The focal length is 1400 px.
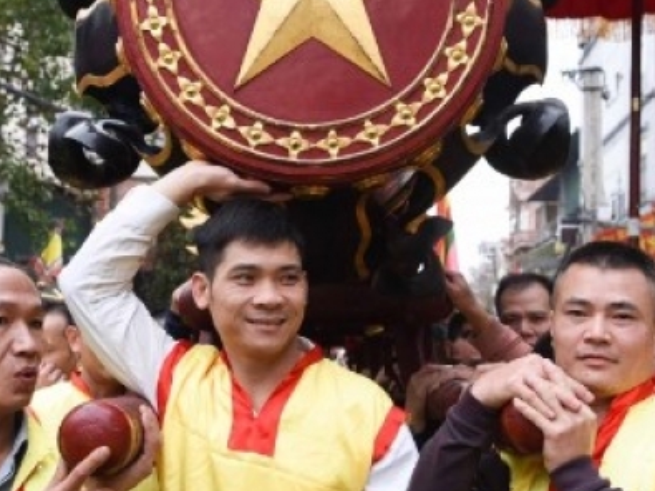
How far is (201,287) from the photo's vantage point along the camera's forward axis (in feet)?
9.67

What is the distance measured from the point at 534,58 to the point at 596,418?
89 centimetres

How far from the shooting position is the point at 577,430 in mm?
2526

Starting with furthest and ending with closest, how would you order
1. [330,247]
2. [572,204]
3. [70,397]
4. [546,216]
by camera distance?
1. [546,216]
2. [572,204]
3. [70,397]
4. [330,247]

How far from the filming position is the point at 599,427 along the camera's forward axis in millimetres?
2731

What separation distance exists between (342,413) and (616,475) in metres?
0.54

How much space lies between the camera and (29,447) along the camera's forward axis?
2783 millimetres

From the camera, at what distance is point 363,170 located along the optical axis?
9.27 feet

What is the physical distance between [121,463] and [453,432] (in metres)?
0.60

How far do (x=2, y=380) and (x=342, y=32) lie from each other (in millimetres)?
973

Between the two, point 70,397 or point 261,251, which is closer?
point 261,251

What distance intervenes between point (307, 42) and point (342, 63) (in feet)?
0.28

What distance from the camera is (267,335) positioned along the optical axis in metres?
2.76

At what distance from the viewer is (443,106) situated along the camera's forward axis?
282 centimetres

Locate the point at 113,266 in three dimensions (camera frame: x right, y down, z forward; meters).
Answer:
(-0.43, 0.04, 2.84)

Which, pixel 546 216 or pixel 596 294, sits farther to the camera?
pixel 546 216

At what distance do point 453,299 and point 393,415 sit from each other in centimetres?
67

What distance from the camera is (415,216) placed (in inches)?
126

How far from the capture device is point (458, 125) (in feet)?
9.60

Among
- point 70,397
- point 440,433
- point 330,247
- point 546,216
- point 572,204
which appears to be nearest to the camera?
point 440,433

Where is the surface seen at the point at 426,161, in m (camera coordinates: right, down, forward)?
(0.21, -0.18, 2.96)

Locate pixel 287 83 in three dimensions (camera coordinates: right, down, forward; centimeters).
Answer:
(-8, -33, 286)
